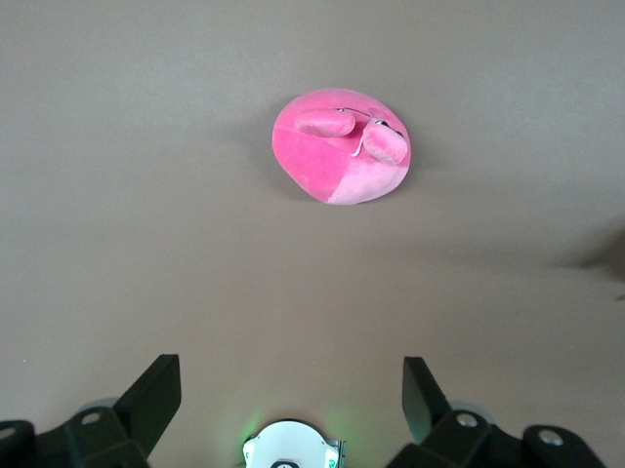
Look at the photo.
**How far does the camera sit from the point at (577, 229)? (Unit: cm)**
58.6 centimeters

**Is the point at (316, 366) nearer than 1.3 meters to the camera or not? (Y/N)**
Y

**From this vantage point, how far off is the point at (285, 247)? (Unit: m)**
0.627 meters

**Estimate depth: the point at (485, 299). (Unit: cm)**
62.6 centimeters

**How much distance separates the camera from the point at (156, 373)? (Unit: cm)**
13.2 centimeters

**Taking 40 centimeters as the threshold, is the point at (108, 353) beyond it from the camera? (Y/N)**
Y

